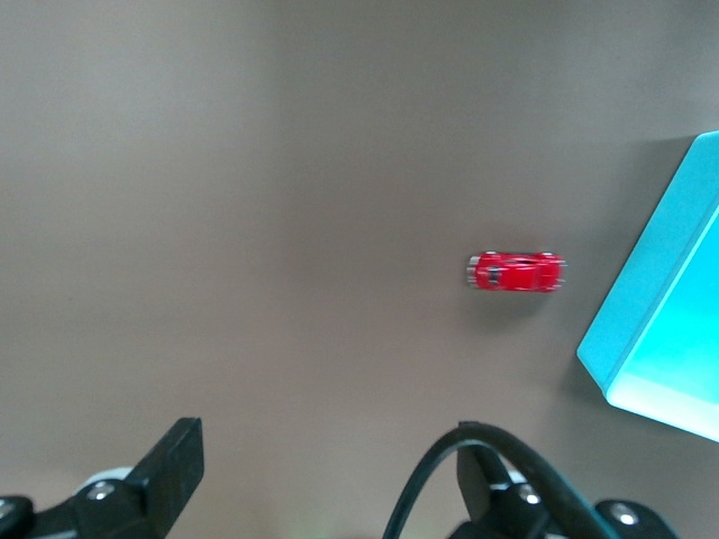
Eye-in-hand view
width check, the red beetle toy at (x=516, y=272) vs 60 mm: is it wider No.
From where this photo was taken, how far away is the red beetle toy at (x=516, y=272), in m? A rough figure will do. 0.49 m.
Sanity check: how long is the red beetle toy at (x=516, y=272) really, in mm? 106 mm.
